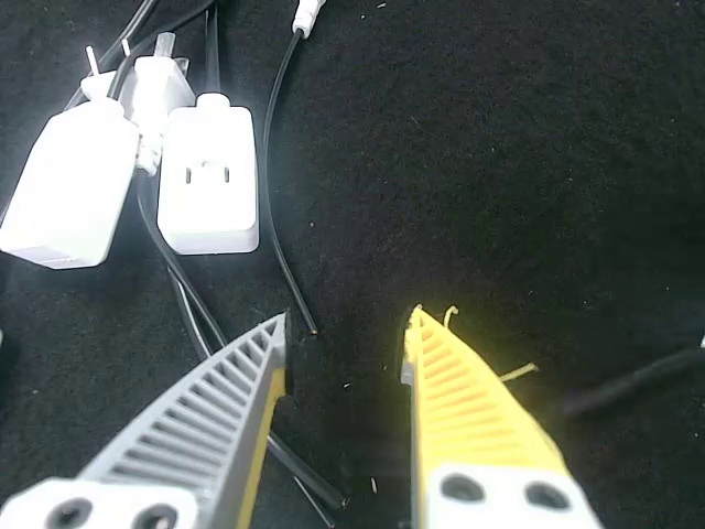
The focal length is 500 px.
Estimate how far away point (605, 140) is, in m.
0.213
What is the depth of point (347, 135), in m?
0.204
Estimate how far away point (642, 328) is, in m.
0.179
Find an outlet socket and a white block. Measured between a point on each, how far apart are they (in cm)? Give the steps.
Outlet socket: pixel (208, 177), depth ≈ 16.3 cm
White block: pixel (72, 187), depth ≈ 15.3 cm
Difference across the image ≈ 3.9 cm
Depth difference = 16.3 - 15.3 = 1.0 cm
Total distance = √(difference across the image² + depth difference²) = √(3.9² + 1.0²) = 4.0 cm
